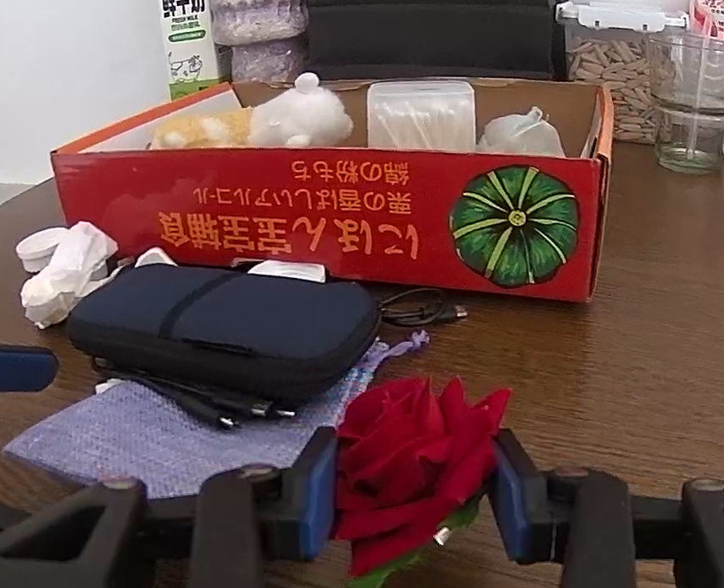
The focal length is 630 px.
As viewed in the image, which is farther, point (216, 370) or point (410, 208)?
point (410, 208)

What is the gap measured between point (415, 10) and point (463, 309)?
386 millimetres

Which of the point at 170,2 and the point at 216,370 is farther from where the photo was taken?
the point at 170,2

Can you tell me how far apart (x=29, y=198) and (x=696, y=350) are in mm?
581

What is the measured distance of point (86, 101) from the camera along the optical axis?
3.197 feet

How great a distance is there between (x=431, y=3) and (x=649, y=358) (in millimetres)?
432

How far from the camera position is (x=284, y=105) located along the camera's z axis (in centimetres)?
39.6

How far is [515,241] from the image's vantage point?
278 mm

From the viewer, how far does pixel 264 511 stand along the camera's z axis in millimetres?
94

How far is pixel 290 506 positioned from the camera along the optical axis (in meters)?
0.10

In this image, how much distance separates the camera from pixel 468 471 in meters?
0.12

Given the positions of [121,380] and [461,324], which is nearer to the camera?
[121,380]

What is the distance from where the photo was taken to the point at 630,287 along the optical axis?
1.012 ft

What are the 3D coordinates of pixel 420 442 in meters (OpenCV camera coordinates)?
(0.012, 0.030, 0.125)

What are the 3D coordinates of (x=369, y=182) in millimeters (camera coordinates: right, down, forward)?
(3, -52, 289)

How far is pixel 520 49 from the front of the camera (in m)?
0.53

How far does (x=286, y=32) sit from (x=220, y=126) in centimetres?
29.6

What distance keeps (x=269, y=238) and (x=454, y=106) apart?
0.433ft

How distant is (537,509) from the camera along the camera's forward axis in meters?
0.10

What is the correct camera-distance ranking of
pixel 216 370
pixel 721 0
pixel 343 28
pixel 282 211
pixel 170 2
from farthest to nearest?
pixel 170 2
pixel 343 28
pixel 721 0
pixel 282 211
pixel 216 370

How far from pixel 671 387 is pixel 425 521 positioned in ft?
0.54

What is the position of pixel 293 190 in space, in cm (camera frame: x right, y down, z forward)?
(-3.4, -5.1, 30.5)

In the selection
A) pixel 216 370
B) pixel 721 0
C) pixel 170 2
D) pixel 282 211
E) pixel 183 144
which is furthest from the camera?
pixel 170 2
